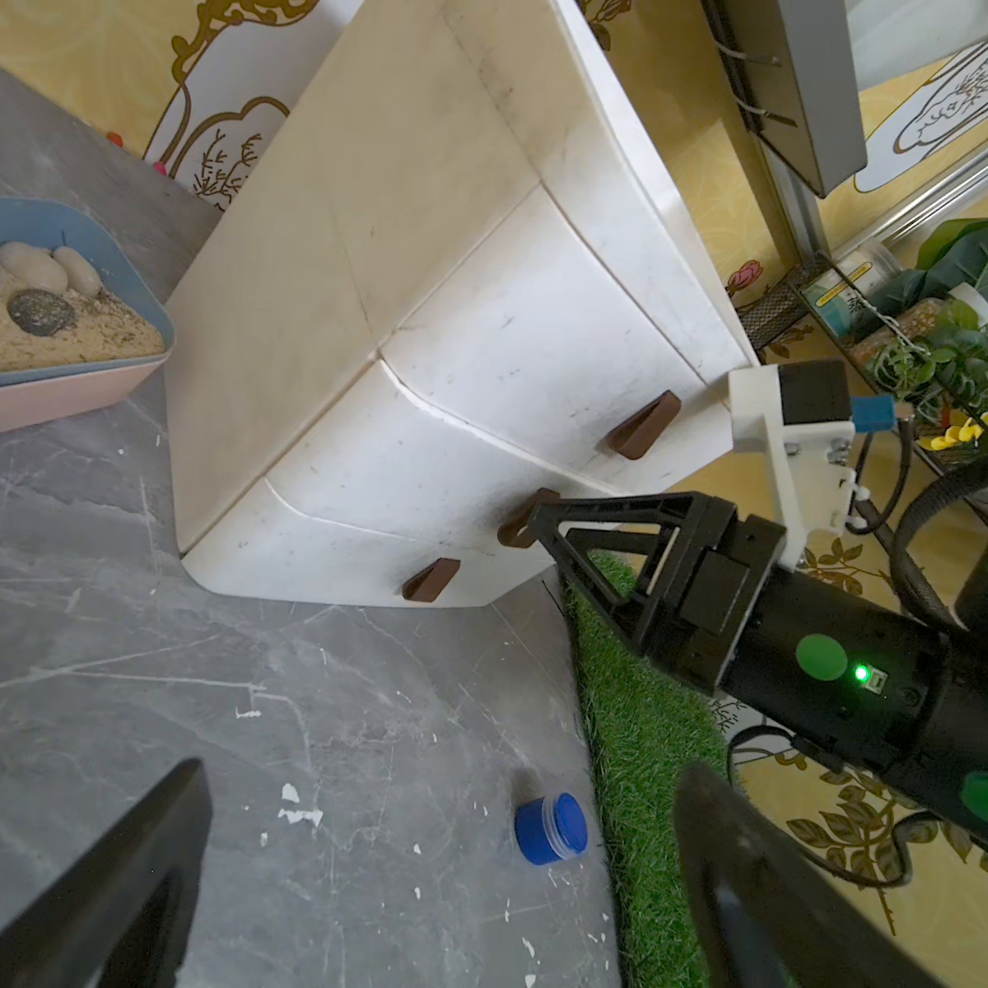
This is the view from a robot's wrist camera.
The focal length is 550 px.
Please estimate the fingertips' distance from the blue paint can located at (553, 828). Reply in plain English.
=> The blue paint can located at (553, 828) sits 29.2 centimetres from the gripper's fingertips.
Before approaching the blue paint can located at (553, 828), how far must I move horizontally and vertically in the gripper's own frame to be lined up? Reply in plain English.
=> The alignment correction needed for the blue paint can located at (553, 828) in the end effector's frame is 7.2 centimetres to the right and 24.1 centimetres down.
